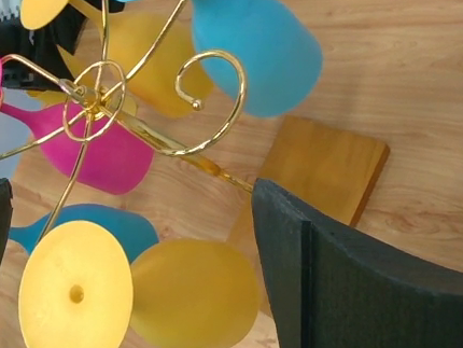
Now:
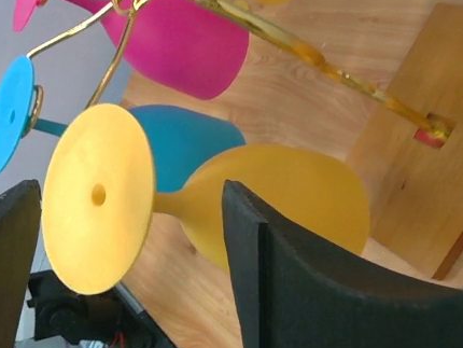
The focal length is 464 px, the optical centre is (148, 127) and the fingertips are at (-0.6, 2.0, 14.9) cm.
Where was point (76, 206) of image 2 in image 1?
[55, 304]
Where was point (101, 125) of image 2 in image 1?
[77, 237]
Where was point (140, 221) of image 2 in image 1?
[121, 316]
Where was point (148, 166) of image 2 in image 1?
[125, 270]
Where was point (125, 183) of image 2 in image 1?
[104, 284]
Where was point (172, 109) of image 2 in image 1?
[98, 207]
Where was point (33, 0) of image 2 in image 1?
out of view
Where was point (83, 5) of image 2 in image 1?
[19, 118]
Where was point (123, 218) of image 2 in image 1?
[103, 314]
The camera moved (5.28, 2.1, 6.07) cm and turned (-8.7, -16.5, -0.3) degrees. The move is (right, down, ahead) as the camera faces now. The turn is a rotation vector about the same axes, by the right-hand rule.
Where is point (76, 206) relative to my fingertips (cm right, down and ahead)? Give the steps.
Same point in image 1: (55, 304)
Lens distortion: small
With the camera's turn undone = (55, 304) rotated by (8.7, 16.5, 0.3) degrees = (191, 225)
Disparity in x = 191 - 76 = 115 px
Pixels from centre = 191 - 148 = 43 px
Depth = (focal length * move right - pixels from centre * move ahead) / disparity = (464 * 5.28 - 43 * 6.07) / 115 = (2449.92 - 261.01) / 115 = 2188.91 / 115 = 19.0 cm
Right of the camera = (x - centre x) * depth / focal length = (76 - 148) * 19.0 / 464 = -2.9 cm
Down from the camera = (y - centre y) * depth / focal length = (206 - 127) * 19.0 / 464 = 3.2 cm
From the fingertips = (right, down, depth) - fingertips = (-2.9, 3.2, 19.0) - (-0.6, 2.0, 14.9) = (-2.3, 1.2, 4.1) cm
Is that point where the fingertips would close? no
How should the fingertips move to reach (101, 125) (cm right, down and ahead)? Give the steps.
Same point in image 1: (77, 237)
Lens distortion: small
With the camera's turn undone = (77, 237) rotated by (8.7, 16.5, 0.3) degrees = (212, 164)
Disparity in x = 212 - 101 = 111 px
Pixels from centre = 212 - 148 = 64 px
Depth = (focal length * move right - pixels from centre * move ahead) / disparity = (464 * 5.28 - 64 * 6.07) / 111 = (2449.92 - 388.48) / 111 = 2061.44 / 111 = 18.6 cm
Right of the camera = (x - centre x) * depth / focal length = (101 - 148) * 18.6 / 464 = -1.9 cm
Down from the camera = (y - centre y) * depth / focal length = (125 - 127) * 18.6 / 464 = -0.1 cm
From the fingertips = (right, down, depth) - fingertips = (-1.9, -0.1, 18.6) - (-0.6, 2.0, 14.9) = (-1.3, -2.1, 3.7) cm
Is that point where the fingertips would close? no
